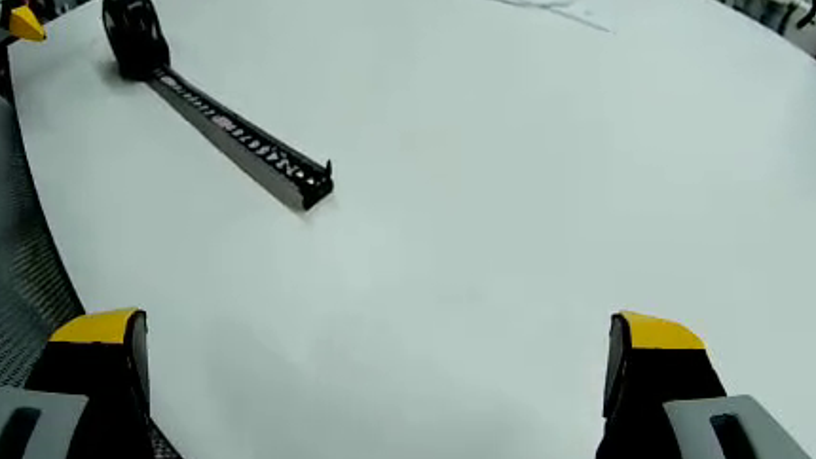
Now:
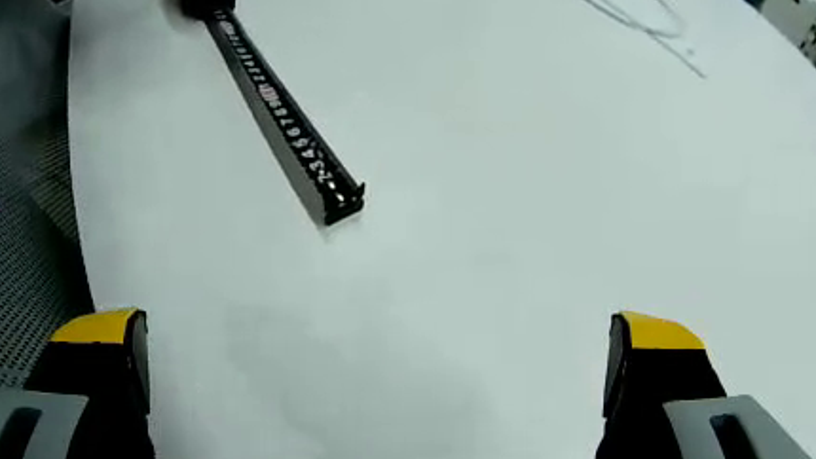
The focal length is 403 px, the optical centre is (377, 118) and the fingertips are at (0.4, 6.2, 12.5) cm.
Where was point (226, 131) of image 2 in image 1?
[190, 160]
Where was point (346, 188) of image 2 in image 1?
[314, 173]
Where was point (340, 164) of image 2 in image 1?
[303, 156]
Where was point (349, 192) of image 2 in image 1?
[318, 175]
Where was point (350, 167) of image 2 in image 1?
[311, 161]
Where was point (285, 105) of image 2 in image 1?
[240, 126]
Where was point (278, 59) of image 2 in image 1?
[222, 96]
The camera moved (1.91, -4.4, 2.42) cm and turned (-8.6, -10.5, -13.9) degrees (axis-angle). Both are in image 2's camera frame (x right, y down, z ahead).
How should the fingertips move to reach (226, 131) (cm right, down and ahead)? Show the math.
In image 1: (190, 160)
Lens distortion: small
Without the rotation = (190, 160) rotated by (8.6, 10.5, 13.9) degrees = (275, 64)
Shift in y = 64 - 131 = -67 px
Pixels from centre = 64 - 118 = -54 px
Depth = (focal length * move down - pixels from centre * move ahead) / shift = (403 * (-4.4) - (-54) * 2.42) / (-67) = (-1773.2 - (-130.68)) / (-67) = -1642.52 / (-67) = 24.5 cm
Right of the camera ~ -9.7 cm
Down from the camera ~ 0.9 cm
From the fingertips = (right, down, depth) - fingertips = (-9.7, 0.9, 24.5) - (0.4, 6.2, 12.5) = (-10.1, -5.3, 12.0) cm
Is that point where the fingertips would close? no
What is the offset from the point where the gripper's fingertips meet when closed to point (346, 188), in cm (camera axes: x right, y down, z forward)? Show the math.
In image 1: (314, 173)
Lens distortion: small
Without the rotation = (314, 173) rotated by (8.6, 10.5, 13.9) degrees = (384, 105)
Shift in y = 105 - 188 = -83 px
Pixels from centre = 105 - 118 = -13 px
Depth = (focal length * move down - pixels from centre * move ahead) / shift = (403 * (-4.4) - (-13) * 2.42) / (-83) = (-1773.2 - (-31.46)) / (-83) = -1741.74 / (-83) = 21.0 cm
Right of the camera = (x - centre x) * depth / focal length = (346 - 377) * 21.0 / 403 = -1.6 cm
Down from the camera = (y - centre y) * depth / focal length = (188 - 118) * 21.0 / 403 = 3.6 cm
From the fingertips = (right, down, depth) - fingertips = (-1.6, 3.6, 21.0) - (0.4, 6.2, 12.5) = (-2.0, -2.6, 8.5) cm
Is that point where the fingertips would close? no
